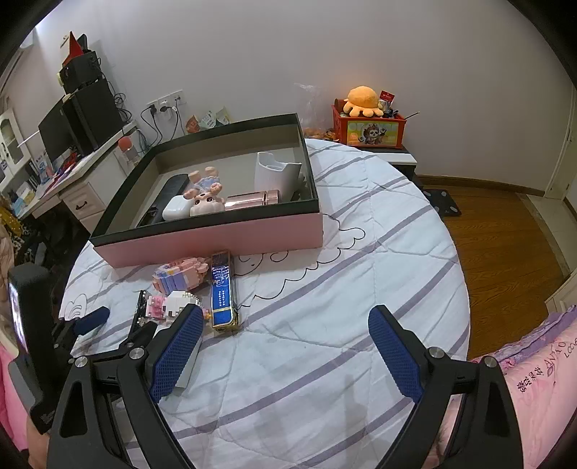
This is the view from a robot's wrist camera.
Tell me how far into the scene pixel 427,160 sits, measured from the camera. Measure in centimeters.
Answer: 116.8 centimeters.
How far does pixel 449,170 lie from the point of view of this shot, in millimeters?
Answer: 1203 millimeters.
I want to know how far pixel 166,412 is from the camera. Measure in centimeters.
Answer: 13.0 centimeters.
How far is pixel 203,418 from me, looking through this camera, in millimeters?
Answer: 127 millimeters.
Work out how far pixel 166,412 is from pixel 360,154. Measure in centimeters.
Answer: 40.8 centimeters.
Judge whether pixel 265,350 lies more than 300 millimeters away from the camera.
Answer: No.
